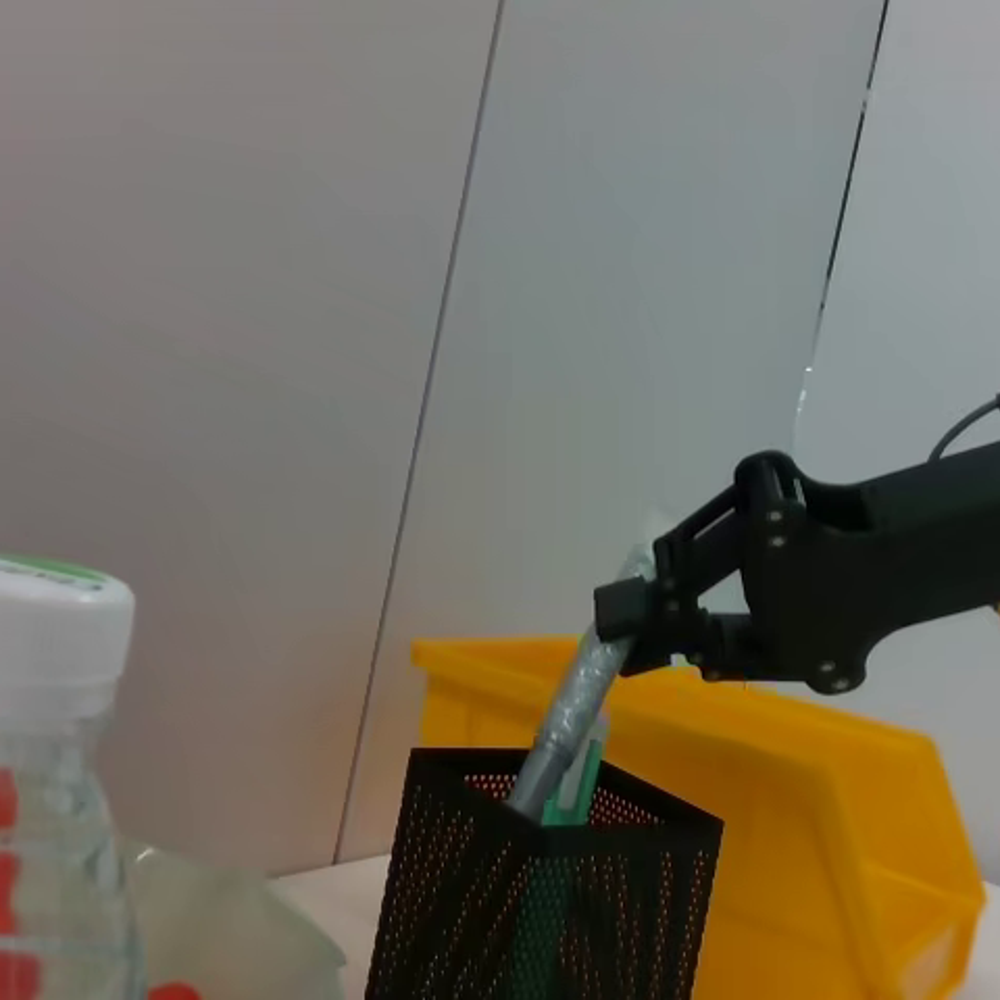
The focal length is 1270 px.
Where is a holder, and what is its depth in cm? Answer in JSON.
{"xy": [544, 898], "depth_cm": 35.0}
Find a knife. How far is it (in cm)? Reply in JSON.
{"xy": [573, 730], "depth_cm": 40.1}
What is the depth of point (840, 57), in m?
0.869
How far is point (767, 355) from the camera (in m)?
0.870
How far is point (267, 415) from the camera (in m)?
0.518
